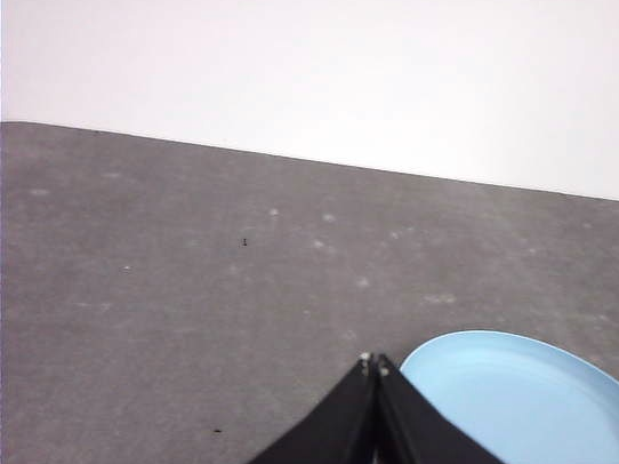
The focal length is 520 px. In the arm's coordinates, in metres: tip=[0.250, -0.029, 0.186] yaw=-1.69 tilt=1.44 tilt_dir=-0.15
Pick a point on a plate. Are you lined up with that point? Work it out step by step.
Plate: pixel (538, 410)
Going straight down, the gripper lands: below the picture
Offset right in the picture ≈ 0.161 m
Offset up in the picture ≈ 0.193 m
Picture right, in the arm's axes = (cos(yaw), sin(yaw)) = (cos(-1.69), sin(-1.69)) = (-0.119, -0.993)
Picture up, in the arm's axes = (-sin(yaw), cos(yaw)) = (0.993, -0.119)
Move = offset right × picture right + offset up × picture up = 0.161 × (-0.119, -0.993) + 0.193 × (0.993, -0.119) = (0.172, -0.183) m
New position = tip + move = (0.250, -0.029) + (0.172, -0.183) = (0.422, -0.212) m
Length of the move = √(0.172² + (-0.183)²) = 0.251 m
Lined up (within 0.02 m)? 0.251 ≥ 0.02, so no
